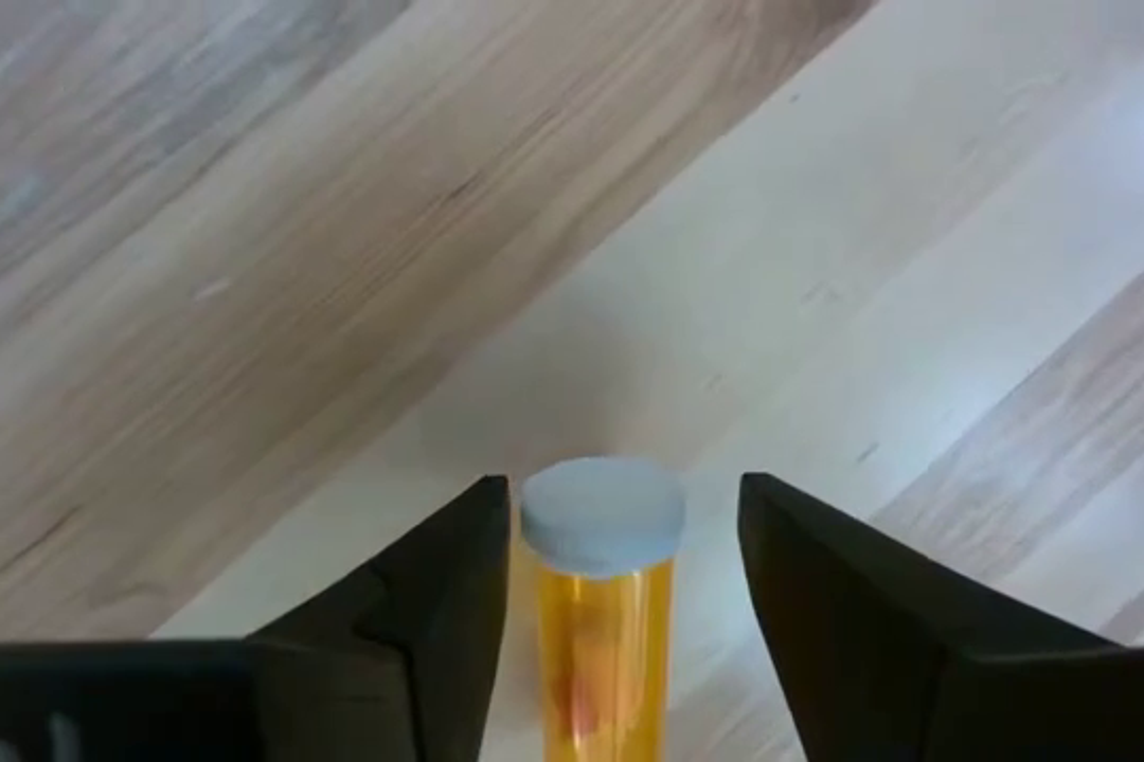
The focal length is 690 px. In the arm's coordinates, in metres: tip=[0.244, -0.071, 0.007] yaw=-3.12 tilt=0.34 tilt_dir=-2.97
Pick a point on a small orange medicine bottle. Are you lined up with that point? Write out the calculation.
Small orange medicine bottle: pixel (598, 623)
Spot straight below the gripper: (625, 507)
Gap right in the picture ≈ -0.006 m
Gap up in the picture ≈ -0.017 m
Picture right, in the arm's axes = (cos(yaw), sin(yaw)) = (cos(-3.12), sin(-3.12)) = (-1.000, -0.022)
Picture up, in the arm's axes = (-sin(yaw), cos(yaw)) = (0.022, -1.000)
Move = gap right × picture right + gap up × picture up = -0.006 × (-1.000, -0.022) + (-0.017) × (0.022, -1.000) = (0.006, 0.017) m
Goal = tip + move = (0.244, -0.071) + (0.006, 0.017) = (0.250, -0.054) m
Distance to move = √(0.006² + 0.017²) = 0.018 m
Lined up (within 0.02 m)? 0.018 < 0.02, so yes
